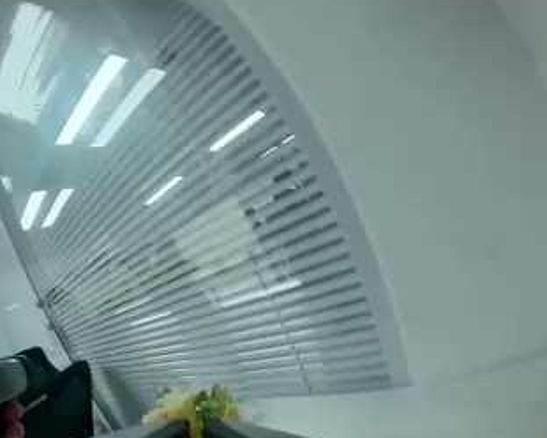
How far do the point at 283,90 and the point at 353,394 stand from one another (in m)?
0.46

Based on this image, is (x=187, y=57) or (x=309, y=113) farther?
(x=187, y=57)

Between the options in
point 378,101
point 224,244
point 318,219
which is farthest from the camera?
point 224,244

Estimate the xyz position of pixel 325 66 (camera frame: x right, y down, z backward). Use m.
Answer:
(0.075, -0.203, -0.360)

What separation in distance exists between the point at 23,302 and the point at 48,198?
697 millimetres

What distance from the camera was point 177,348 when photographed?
56.5cm

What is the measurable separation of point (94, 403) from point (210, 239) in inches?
39.88

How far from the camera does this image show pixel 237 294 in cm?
48.4

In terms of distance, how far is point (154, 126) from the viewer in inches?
19.05

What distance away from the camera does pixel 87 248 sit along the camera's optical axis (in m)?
0.62

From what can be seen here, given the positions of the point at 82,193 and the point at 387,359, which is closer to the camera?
the point at 387,359

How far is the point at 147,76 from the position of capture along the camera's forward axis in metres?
0.47

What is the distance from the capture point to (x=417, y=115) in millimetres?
336

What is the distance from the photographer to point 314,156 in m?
0.39

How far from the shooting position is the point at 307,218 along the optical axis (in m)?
0.42

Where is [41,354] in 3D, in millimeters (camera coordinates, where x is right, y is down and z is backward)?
(-762, 425, -586)

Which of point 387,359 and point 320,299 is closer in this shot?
point 387,359

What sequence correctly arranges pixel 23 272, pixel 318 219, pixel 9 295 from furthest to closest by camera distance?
pixel 9 295 → pixel 23 272 → pixel 318 219

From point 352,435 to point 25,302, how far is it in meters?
1.38

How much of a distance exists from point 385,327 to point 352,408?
13.0 centimetres

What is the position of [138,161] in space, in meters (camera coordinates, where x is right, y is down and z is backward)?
(-0.269, -0.129, -0.510)

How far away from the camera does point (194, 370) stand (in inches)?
21.90

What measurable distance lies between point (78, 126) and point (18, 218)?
56.5 cm
